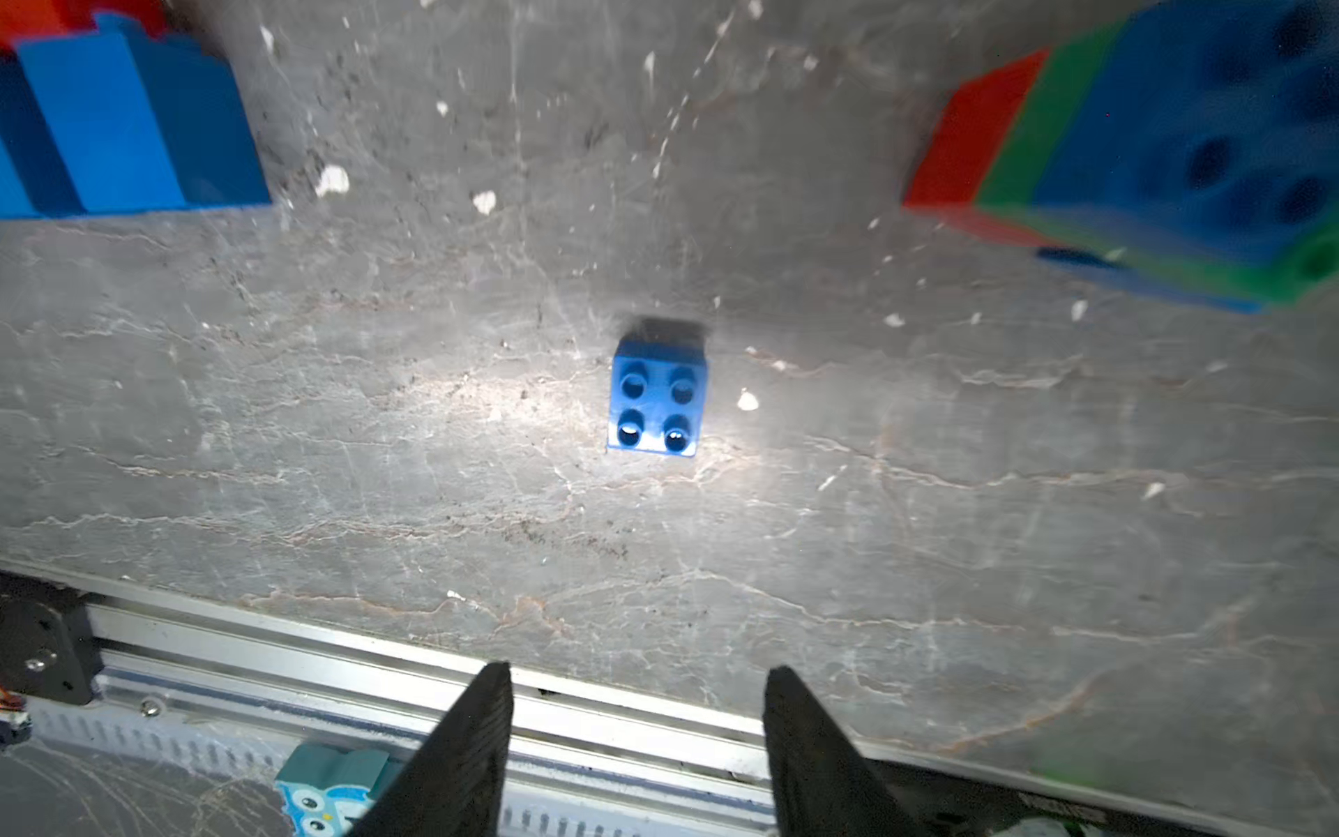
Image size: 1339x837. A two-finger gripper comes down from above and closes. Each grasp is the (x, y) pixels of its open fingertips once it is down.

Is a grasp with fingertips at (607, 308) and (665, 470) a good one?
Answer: Yes

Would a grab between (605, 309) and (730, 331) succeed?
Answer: No

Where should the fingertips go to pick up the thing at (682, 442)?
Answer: [[586, 381], [732, 400]]

